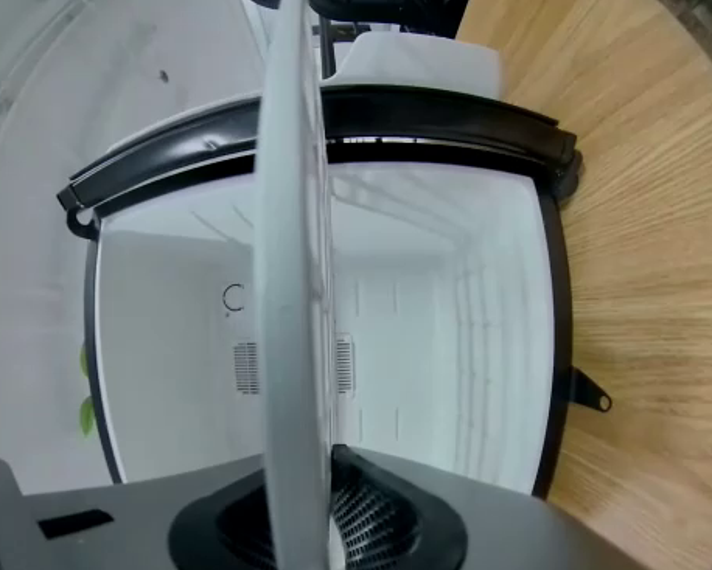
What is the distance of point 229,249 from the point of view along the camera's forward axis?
278 millimetres

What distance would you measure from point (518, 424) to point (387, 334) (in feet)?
0.69

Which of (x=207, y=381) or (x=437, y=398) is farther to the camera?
(x=437, y=398)

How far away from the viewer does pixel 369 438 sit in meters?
0.32

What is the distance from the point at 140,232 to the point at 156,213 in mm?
40

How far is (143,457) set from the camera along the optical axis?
0.483ft

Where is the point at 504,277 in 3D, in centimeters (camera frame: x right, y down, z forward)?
(14.8, -1.2, 22.2)

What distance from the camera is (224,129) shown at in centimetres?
13.7

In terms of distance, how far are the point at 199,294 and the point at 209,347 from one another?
0.08 metres

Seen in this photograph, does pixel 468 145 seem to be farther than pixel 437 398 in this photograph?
No

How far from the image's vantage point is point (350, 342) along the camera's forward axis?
0.34 meters

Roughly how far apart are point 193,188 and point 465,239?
0.964 feet

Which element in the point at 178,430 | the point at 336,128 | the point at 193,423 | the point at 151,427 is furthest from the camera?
the point at 193,423

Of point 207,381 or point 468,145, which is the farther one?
point 207,381

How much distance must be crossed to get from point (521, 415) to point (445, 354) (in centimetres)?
17.0

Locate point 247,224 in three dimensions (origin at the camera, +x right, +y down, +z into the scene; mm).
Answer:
(-110, -66, 229)

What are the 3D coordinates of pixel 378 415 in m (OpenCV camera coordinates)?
(0.039, 0.200, 0.329)

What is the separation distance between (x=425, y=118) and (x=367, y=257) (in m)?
0.22

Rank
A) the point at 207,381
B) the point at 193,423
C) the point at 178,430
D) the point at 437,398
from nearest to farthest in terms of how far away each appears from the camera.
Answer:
1. the point at 178,430
2. the point at 193,423
3. the point at 207,381
4. the point at 437,398

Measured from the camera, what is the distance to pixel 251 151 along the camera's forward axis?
0.15m

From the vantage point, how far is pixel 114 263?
0.17 meters

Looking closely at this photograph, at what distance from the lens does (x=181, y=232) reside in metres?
0.21

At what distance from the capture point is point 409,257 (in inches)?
14.13
